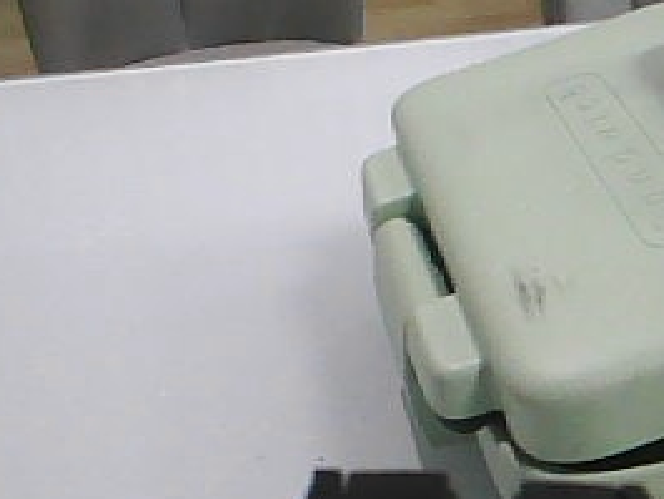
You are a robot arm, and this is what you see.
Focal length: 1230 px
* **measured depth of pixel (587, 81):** 54.3 cm.
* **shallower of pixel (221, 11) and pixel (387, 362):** Pixel (387, 362).
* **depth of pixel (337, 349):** 58.8 cm.
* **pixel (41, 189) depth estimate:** 76.1 cm.
